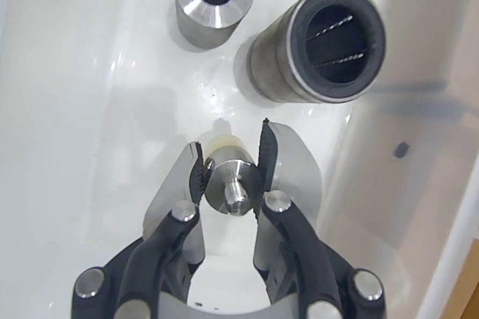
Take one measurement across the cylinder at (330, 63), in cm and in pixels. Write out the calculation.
Actual span: about 5.0 cm
Opposite edges: (285, 12), (358, 96)
Span in pixels = sqrt((358 - 285)^2 + (96 - 12)^2) = 111 px
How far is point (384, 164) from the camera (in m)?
0.157
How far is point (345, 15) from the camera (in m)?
0.116
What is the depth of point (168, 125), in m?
0.172
